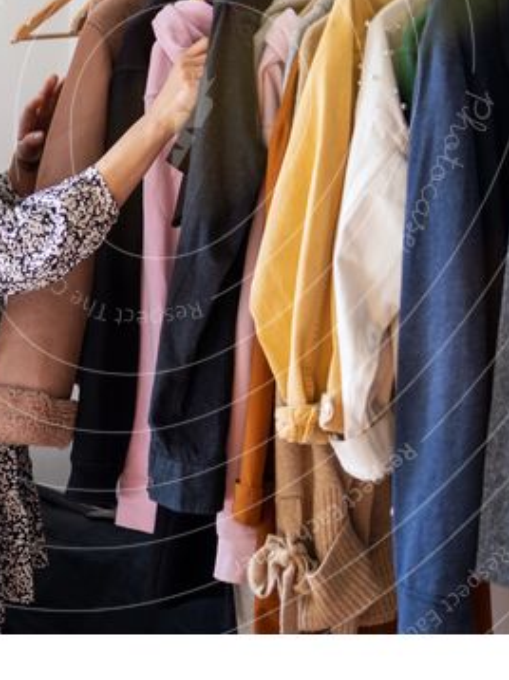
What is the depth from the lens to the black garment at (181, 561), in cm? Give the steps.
Opposite edges: (177, 511), (177, 602)
Physical size parallel to the image plane ≈ 10.6 cm
Size in the image = 602 - 511 = 91 px
Focal length ≈ 1450 px
Depth = focal length * physical size / size in the image = 1450 * 10.6 / 91 = 168.9 cm
